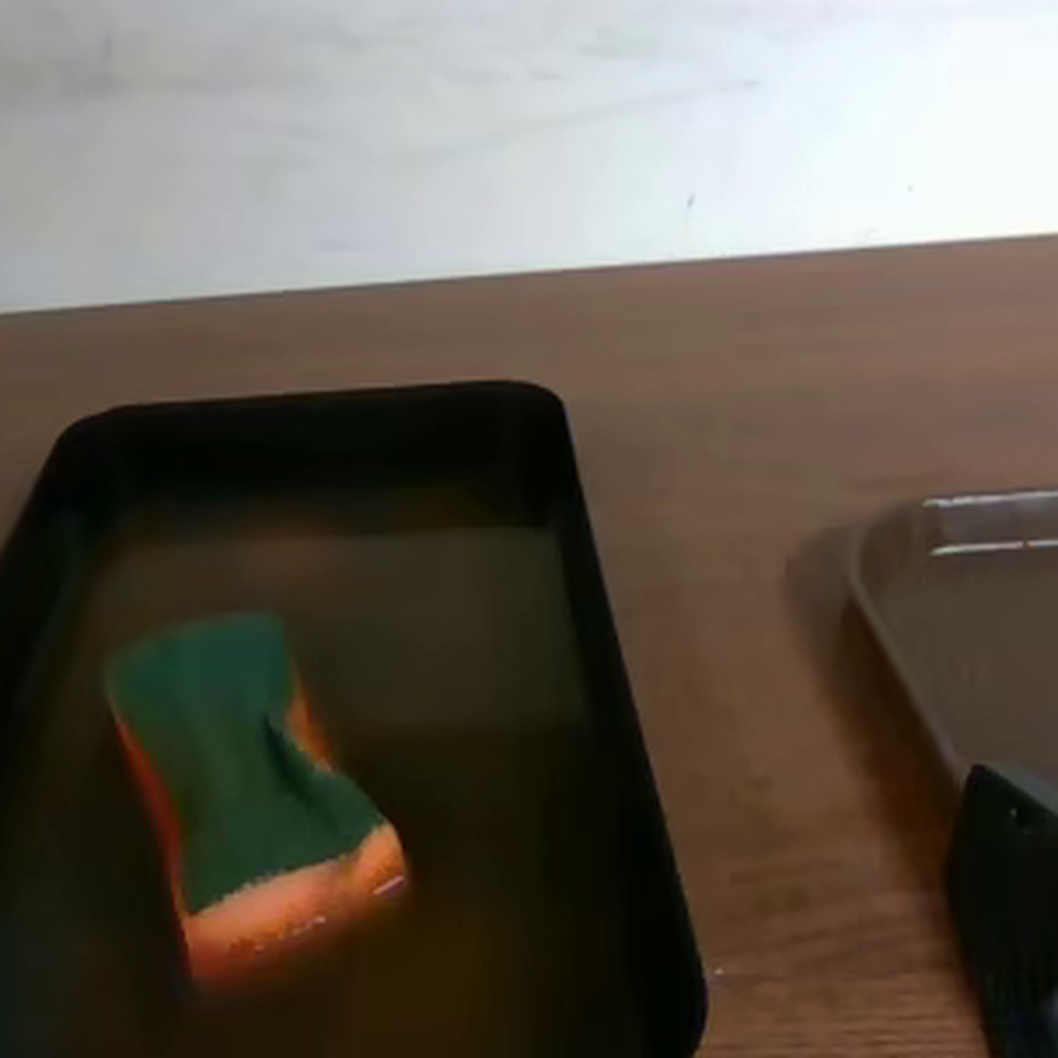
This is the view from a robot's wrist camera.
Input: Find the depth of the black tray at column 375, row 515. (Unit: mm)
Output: Its depth is about 429 mm.
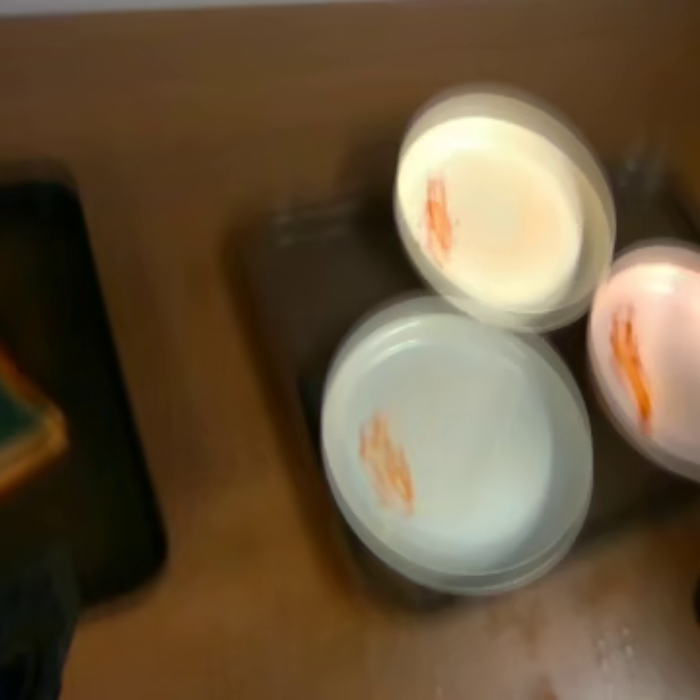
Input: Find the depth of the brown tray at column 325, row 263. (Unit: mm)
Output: Its depth is about 470 mm.
